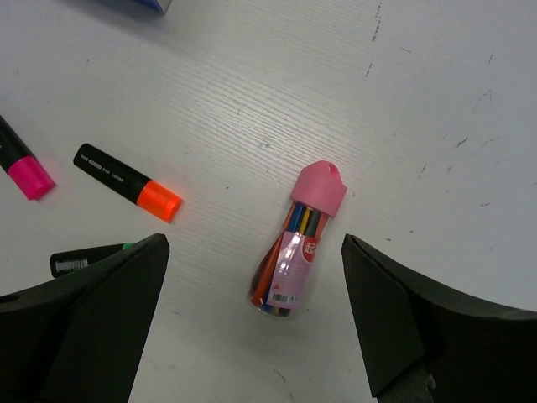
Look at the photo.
Q: How far are the pincers' tips from the pink highlighter seen at 19,163?
A: roughly 11 in
